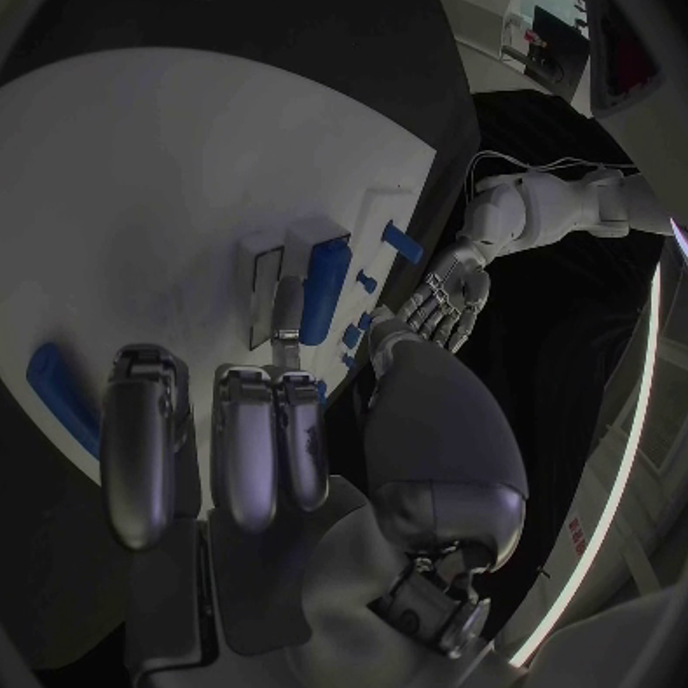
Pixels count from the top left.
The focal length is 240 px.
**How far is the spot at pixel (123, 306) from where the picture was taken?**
roughly 6.3 cm

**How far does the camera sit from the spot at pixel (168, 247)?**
roughly 7.0 cm

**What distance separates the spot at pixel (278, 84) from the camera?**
roughly 7.1 cm

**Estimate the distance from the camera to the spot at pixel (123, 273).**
roughly 5.8 cm

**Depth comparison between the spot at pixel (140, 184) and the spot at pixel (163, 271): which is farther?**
the spot at pixel (163, 271)

